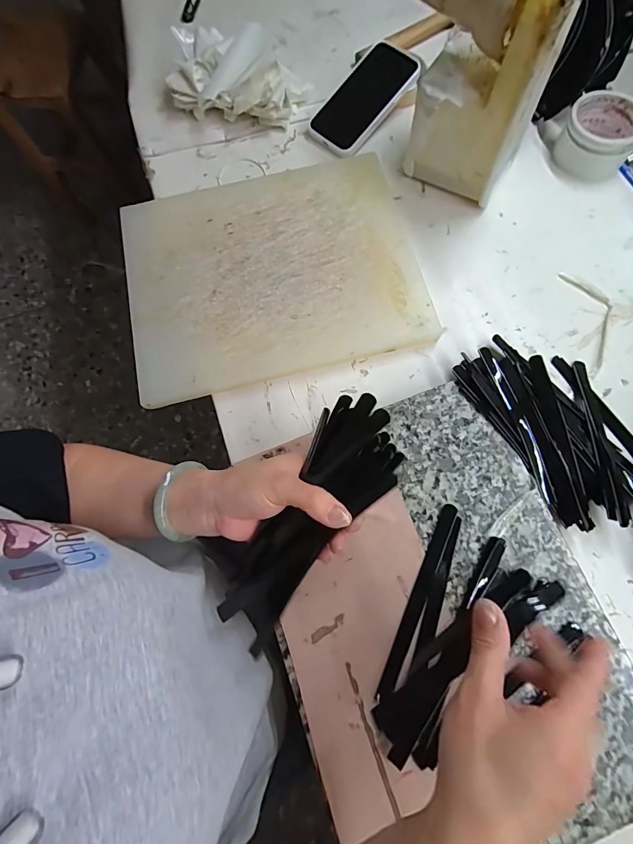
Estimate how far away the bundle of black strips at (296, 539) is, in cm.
29.0
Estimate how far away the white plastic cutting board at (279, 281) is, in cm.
45.3
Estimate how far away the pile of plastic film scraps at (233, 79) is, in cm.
52.6
